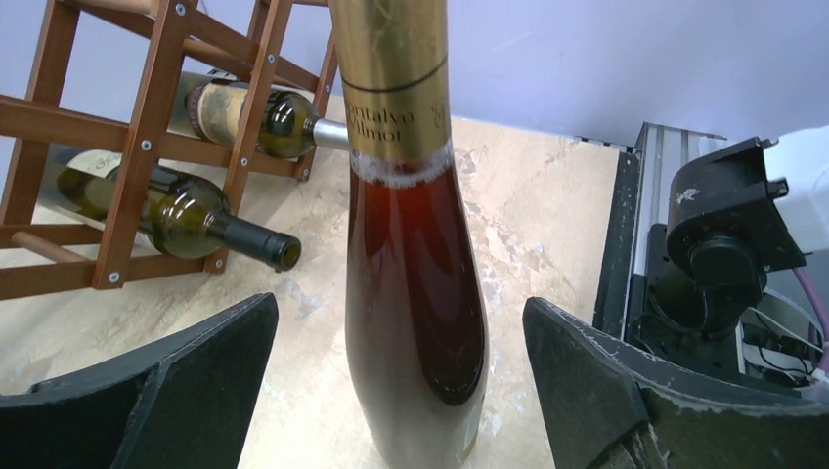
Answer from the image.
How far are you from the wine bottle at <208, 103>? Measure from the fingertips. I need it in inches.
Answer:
Approx. 16.3 in.
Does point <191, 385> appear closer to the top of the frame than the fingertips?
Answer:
No.
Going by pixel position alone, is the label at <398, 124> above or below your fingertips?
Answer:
Above.
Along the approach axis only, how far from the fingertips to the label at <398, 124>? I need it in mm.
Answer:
Approx. 13 mm.
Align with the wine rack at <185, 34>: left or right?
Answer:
Left.
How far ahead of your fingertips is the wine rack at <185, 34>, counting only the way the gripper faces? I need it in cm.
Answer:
Approx. 25.0 cm.
